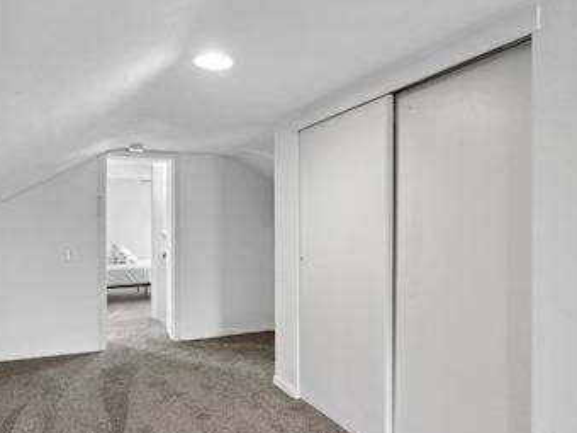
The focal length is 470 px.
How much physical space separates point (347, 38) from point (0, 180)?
2516 millimetres

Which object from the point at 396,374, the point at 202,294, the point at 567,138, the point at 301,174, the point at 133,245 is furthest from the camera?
the point at 133,245

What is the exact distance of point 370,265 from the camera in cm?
253

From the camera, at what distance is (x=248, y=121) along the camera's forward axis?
349 cm

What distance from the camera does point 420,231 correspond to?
2.27m

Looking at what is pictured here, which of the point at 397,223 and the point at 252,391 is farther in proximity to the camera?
the point at 252,391

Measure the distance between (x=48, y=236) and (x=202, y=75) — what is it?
110 inches

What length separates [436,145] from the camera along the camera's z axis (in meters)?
2.19

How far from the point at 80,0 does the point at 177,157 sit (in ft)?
11.9

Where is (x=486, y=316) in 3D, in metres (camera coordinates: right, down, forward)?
(0.81, 0.42, 1.90)

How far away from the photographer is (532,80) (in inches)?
68.0

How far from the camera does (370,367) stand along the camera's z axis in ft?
8.26

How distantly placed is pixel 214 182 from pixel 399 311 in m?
3.15

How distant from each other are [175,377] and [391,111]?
259 centimetres

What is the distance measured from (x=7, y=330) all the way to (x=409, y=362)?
3.67 m

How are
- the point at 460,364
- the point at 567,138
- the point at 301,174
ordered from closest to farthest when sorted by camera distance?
the point at 567,138 < the point at 460,364 < the point at 301,174

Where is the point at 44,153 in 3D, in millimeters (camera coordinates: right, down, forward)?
(-1592, -401, 3099)

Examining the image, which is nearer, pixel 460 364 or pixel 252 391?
pixel 460 364

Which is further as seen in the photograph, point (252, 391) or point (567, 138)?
point (252, 391)

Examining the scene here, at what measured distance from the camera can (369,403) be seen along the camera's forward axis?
2.51 meters

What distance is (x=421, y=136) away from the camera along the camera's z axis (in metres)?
2.29

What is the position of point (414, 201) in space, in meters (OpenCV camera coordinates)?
(0.62, -0.07, 2.31)

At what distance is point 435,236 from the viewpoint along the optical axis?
7.15 ft
